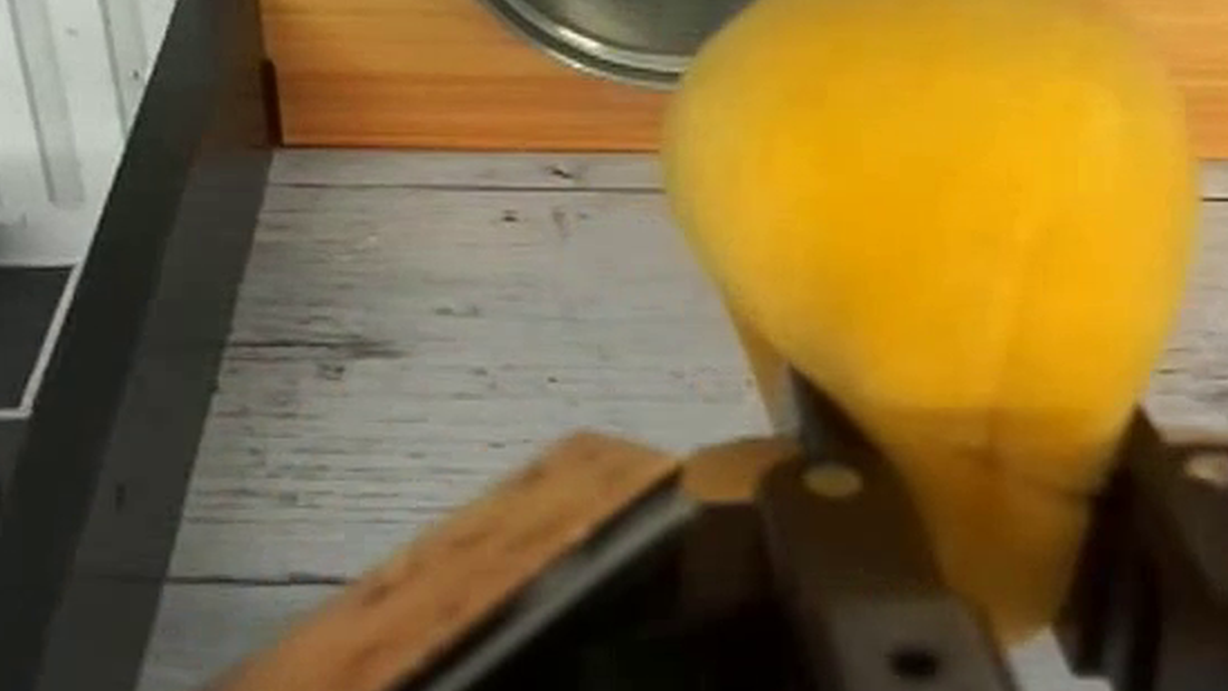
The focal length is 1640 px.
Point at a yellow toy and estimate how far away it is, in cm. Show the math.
Pixel: (927, 142)
Edges: (821, 387), (1157, 65)
Apparent size = √((1157 - 821)² + (387 - 65)²) = 465 px
Actual size ≈ 4.3 cm
Distance from the camera = focal length · actual size / apparent size = 1640 · 4.3 / 465 = 15.2 cm
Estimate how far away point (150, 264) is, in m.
0.269
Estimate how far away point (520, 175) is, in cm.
35.6
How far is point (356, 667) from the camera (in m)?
0.102
